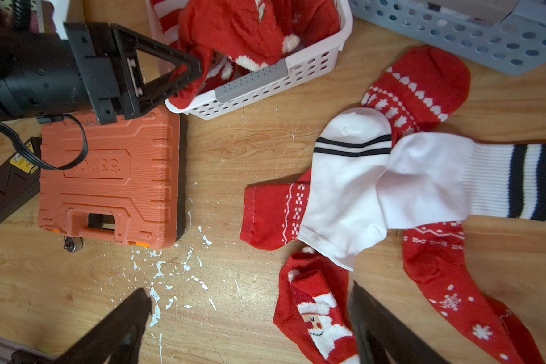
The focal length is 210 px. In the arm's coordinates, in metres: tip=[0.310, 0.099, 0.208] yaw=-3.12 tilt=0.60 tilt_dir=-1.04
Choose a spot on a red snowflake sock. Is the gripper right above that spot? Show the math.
Red snowflake sock: pixel (441, 272)
Spot straight below the gripper: (293, 232)
Offset right in the picture ≈ 0.138 m
Offset up in the picture ≈ -0.025 m
Picture right, in the arm's axes = (cos(yaw), sin(yaw)) = (cos(-3.12), sin(-3.12)) = (-1.000, -0.022)
Picture up, in the arm's axes = (-sin(yaw), cos(yaw)) = (0.022, -1.000)
Move = offset right · picture right + offset up · picture up = 0.138 · (-1.000, -0.022) + (-0.025) · (0.022, -1.000) = (-0.139, 0.022) m
New position = tip + move = (0.310, 0.099) + (-0.139, 0.022) = (0.171, 0.121) m
Length of the move = √((-0.139)² + 0.022²) = 0.141 m
Lined up (within 0.02 m)? 0.141 ≥ 0.02, so no
